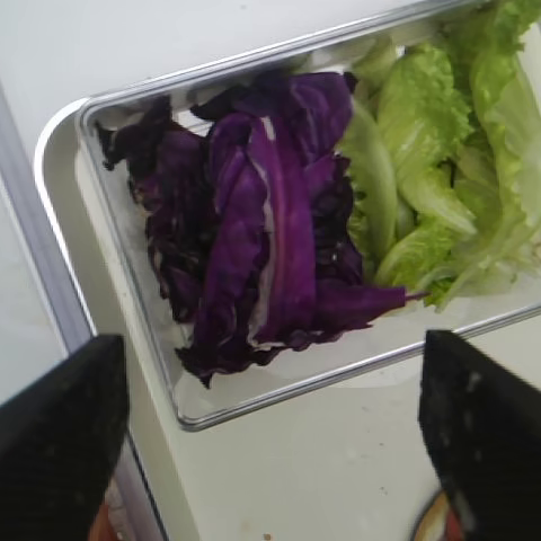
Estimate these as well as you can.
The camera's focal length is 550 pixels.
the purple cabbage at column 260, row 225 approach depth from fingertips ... 0.11 m
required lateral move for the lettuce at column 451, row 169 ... Right
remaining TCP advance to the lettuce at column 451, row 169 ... 0.13 m
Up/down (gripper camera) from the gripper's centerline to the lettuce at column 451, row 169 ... Up
